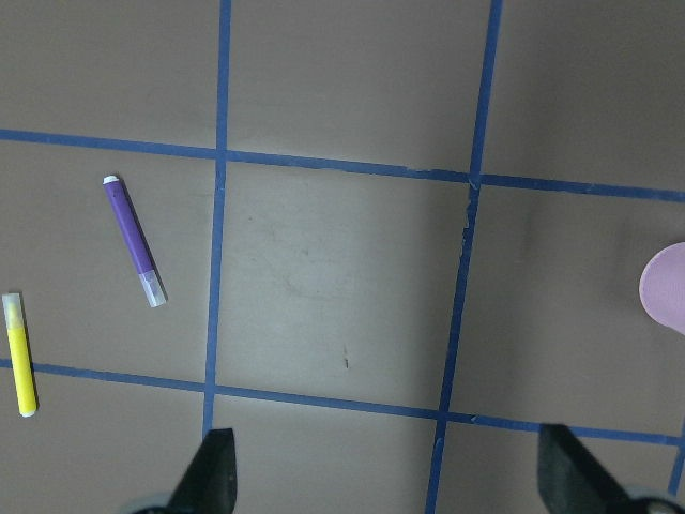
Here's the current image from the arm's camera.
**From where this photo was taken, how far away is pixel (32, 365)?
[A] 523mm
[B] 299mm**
A

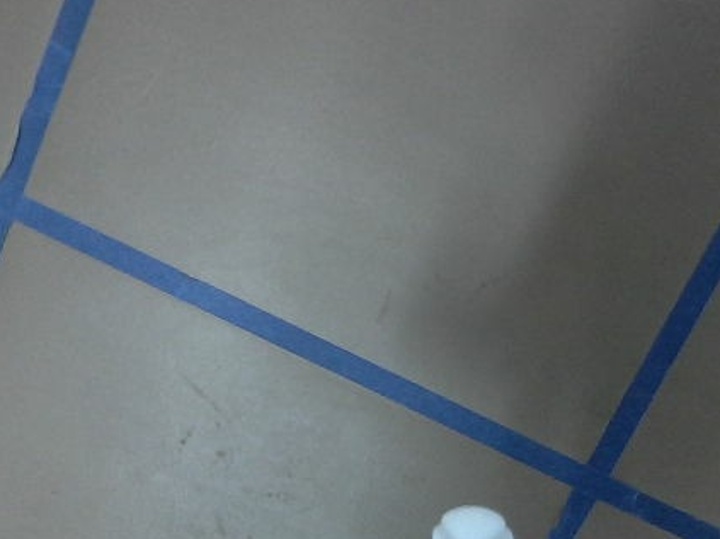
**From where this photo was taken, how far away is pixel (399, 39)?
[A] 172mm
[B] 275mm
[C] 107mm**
B

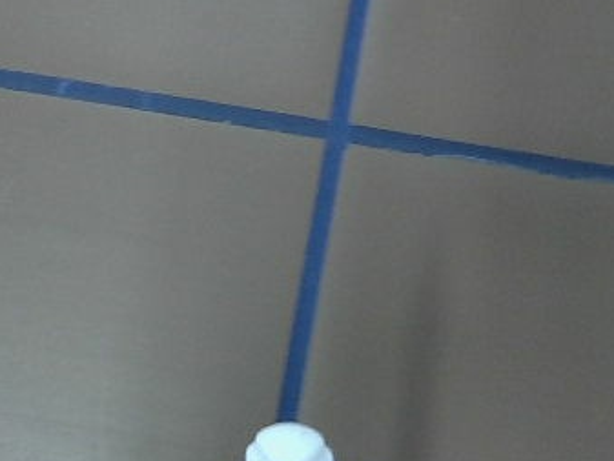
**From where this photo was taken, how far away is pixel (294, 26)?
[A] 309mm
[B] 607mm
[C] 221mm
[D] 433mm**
D

